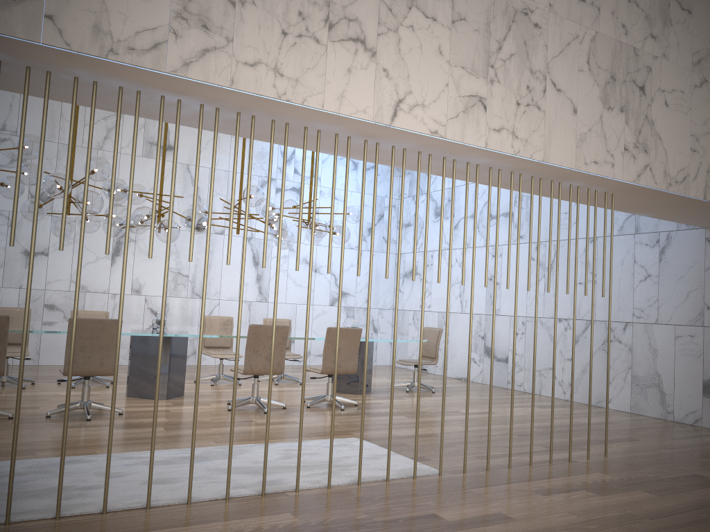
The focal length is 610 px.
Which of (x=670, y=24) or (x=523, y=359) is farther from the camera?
(x=523, y=359)

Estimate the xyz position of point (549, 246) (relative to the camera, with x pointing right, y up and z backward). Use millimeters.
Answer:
(1693, 172, -5353)

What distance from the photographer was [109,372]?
6.21 m

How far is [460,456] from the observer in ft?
17.5

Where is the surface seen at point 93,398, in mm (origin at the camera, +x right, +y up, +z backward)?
(-3088, -1567, -7255)

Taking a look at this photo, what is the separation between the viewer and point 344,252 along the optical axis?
1320 centimetres

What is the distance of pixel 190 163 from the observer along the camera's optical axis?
455 inches

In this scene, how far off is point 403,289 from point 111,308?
5991mm

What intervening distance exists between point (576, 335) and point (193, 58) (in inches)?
300

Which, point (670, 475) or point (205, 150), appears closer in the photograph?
point (670, 475)

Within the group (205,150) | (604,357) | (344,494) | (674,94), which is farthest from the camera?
(205,150)

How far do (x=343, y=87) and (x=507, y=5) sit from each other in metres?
1.73

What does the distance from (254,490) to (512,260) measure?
7.69m

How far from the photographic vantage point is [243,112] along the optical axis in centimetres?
411

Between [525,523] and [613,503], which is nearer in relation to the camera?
[525,523]

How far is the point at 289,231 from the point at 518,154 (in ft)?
13.5

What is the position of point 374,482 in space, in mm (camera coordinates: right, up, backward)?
(142, -1553, -4408)

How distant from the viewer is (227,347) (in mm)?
9560

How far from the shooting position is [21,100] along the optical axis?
1018 centimetres

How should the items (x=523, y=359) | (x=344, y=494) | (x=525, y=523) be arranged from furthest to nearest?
(x=523, y=359), (x=344, y=494), (x=525, y=523)

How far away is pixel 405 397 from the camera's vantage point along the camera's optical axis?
28.7ft

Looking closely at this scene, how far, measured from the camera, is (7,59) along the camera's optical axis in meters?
3.39

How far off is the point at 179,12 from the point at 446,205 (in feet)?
30.7
